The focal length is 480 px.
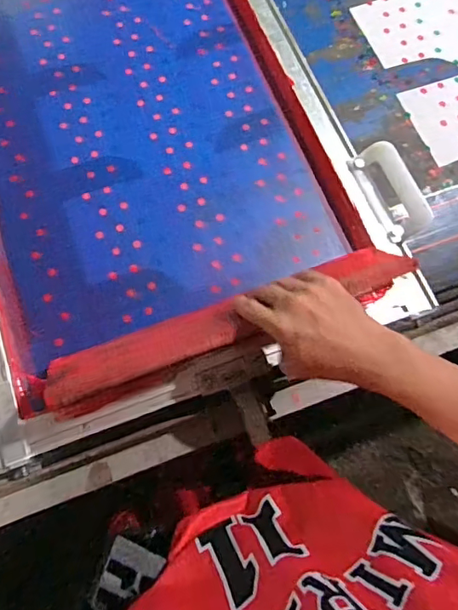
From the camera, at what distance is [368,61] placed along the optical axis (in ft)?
2.298

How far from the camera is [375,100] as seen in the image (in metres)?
0.688

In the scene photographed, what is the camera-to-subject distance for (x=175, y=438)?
57.2 cm

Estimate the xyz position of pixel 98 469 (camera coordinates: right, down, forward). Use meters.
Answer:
(-0.149, 0.177, 0.557)

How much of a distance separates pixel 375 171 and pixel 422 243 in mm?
110

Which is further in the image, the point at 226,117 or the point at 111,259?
the point at 226,117

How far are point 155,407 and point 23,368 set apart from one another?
0.159m

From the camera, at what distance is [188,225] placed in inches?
24.07

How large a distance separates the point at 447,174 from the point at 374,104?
0.457ft

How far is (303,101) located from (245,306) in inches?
12.95

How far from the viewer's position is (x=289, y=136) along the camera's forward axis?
65.3cm

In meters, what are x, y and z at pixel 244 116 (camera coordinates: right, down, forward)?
(0.021, -0.270, 0.657)

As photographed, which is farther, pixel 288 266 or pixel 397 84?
pixel 397 84

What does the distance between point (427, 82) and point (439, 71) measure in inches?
1.18

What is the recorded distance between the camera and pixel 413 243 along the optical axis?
0.655 metres

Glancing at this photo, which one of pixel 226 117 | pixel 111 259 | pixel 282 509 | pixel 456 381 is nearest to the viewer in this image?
pixel 456 381

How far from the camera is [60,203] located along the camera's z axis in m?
0.597

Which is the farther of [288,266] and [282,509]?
[288,266]

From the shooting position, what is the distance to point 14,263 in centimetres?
57.6

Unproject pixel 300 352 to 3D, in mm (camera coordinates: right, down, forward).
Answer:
(60, 37, 457)

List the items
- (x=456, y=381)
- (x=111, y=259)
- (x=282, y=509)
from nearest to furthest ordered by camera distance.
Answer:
(x=456, y=381) < (x=282, y=509) < (x=111, y=259)

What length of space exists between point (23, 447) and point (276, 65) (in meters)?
0.588

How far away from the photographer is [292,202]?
2.102 ft
